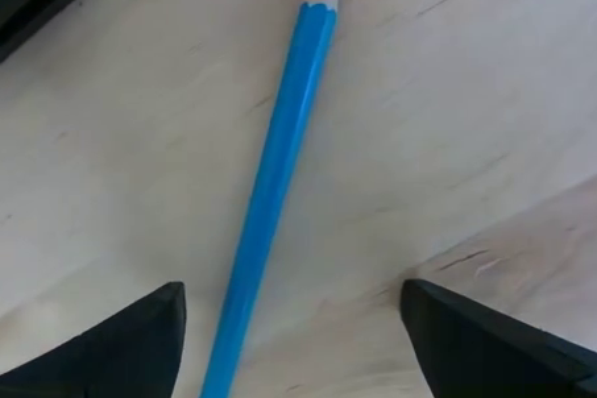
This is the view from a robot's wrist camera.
### tool tip to the blue pencil at pixel 319,8, in tool frame
Use a full sentence.
I can touch the blue pencil at pixel 319,8 with my fingertips by moving 0.3 centimetres to the right, 6.7 centimetres up and 0.4 centimetres back.

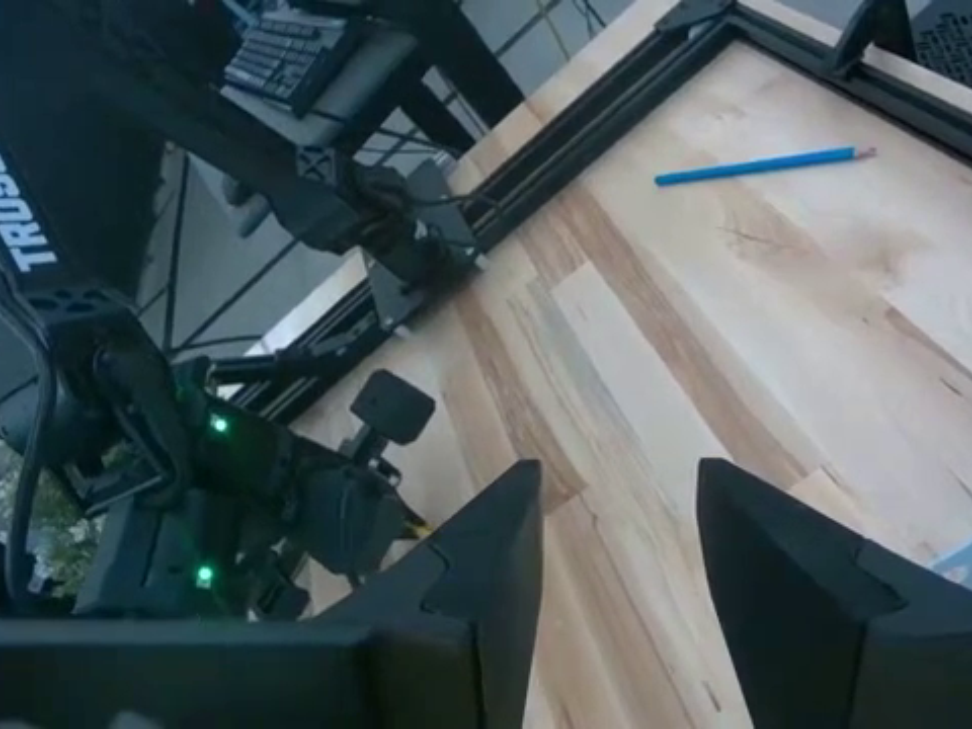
### tool tip to the blue pencil at pixel 849,152, in tool frame
Use a full sentence.
I can touch the blue pencil at pixel 849,152 with my fingertips by moving 19.4 centimetres to the right, 3.5 centimetres up and 38.8 centimetres forward.

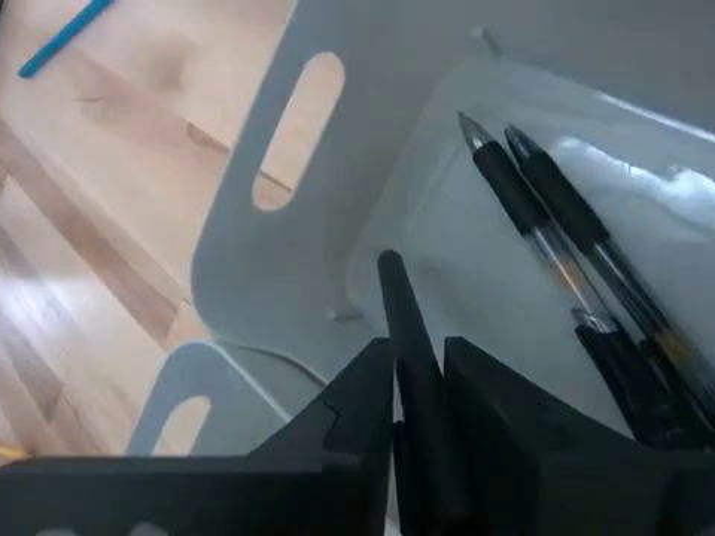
### tool tip to the blue pencil at pixel 49,52, in tool frame
Use a full sentence.
I can touch the blue pencil at pixel 49,52 with my fingertips by moving 27.4 centimetres to the left, 8.4 centimetres up and 33.2 centimetres forward.

